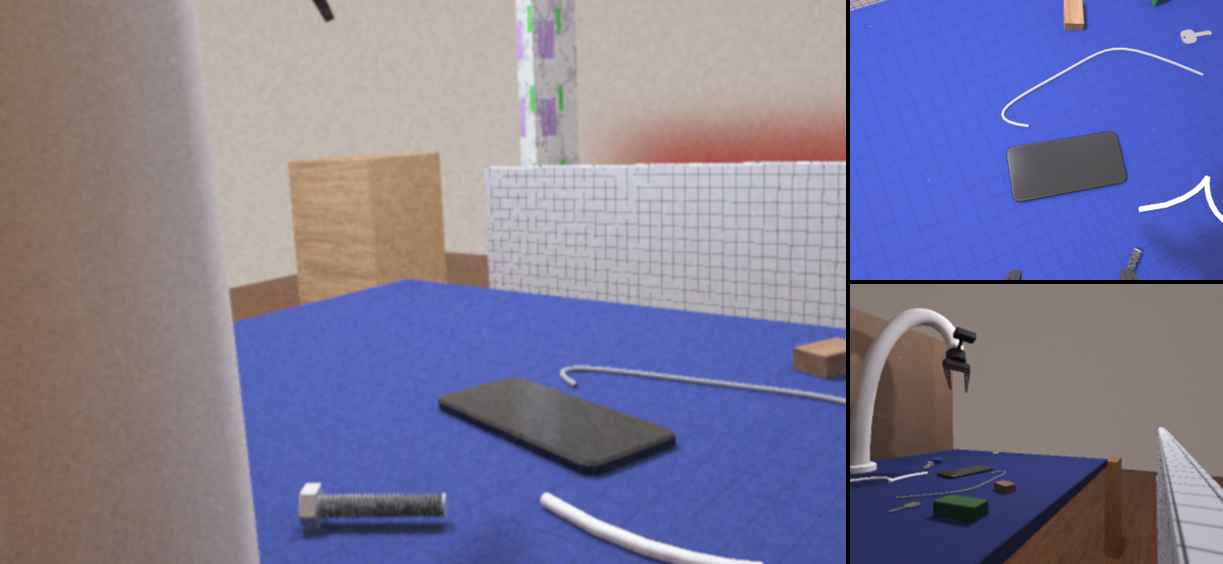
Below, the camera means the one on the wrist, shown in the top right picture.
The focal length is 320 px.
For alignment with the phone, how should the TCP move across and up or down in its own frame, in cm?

left: 0.7 centimetres / up: 0.6 centimetres

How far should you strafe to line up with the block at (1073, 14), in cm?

right: 0.4 centimetres

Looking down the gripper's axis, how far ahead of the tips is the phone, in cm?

27.0 centimetres

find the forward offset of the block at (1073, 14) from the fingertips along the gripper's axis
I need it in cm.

34.6 centimetres

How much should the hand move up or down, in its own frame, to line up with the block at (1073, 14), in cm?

up: 21.8 centimetres

